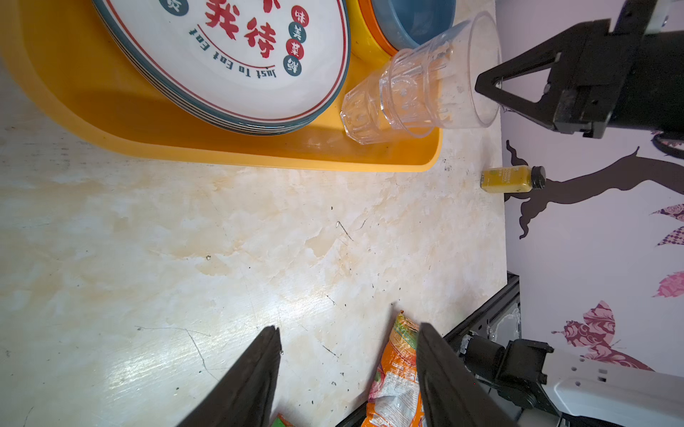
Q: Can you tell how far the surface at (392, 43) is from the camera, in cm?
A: roughly 24.5 cm
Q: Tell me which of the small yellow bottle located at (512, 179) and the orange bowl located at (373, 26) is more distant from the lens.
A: the small yellow bottle
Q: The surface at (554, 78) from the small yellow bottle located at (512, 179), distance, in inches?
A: roughly 14.3 in
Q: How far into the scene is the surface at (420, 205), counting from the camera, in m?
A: roughly 0.403 m
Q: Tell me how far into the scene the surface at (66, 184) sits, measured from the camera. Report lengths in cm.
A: roughly 16.3 cm
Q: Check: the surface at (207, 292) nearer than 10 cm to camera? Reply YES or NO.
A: NO
